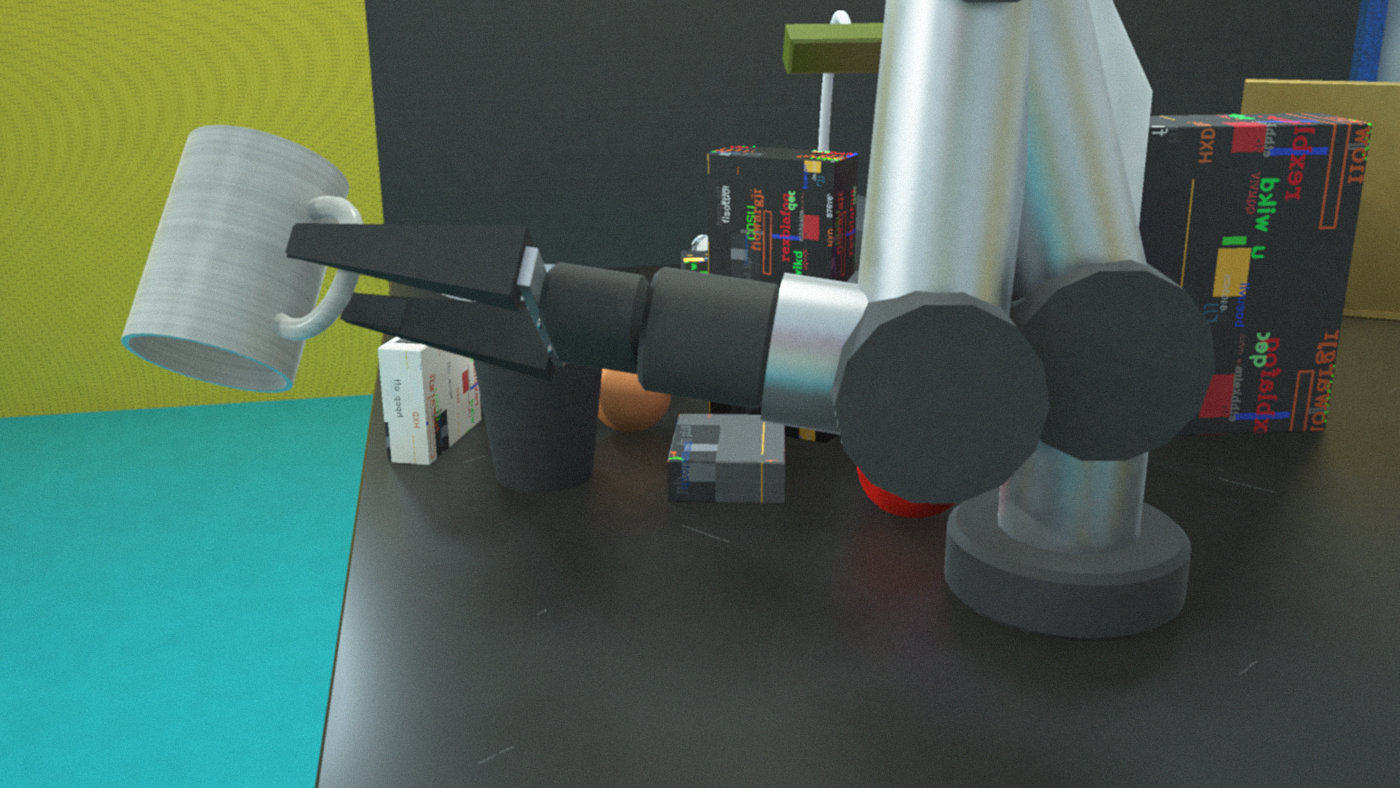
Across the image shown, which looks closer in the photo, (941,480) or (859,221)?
(941,480)

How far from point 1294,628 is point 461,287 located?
42.2 cm

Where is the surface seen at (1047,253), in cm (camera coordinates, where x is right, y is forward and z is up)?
(15.4, 57.2, 6.2)

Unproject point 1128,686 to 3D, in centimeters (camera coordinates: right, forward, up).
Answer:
(18.9, 56.8, -12.9)

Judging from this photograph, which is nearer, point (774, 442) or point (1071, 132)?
point (1071, 132)

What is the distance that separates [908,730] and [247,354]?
1.085ft

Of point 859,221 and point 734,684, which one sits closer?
point 734,684

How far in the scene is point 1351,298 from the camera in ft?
3.741

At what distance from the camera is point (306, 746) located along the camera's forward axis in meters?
1.923

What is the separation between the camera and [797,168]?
810 millimetres

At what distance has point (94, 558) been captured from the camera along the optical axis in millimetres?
2543

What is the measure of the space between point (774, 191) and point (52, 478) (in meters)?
2.633

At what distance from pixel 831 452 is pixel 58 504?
2463 mm

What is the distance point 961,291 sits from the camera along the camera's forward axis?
548mm

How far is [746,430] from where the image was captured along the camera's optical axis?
80.6 cm

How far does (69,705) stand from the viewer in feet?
6.679

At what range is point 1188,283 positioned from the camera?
2.730ft
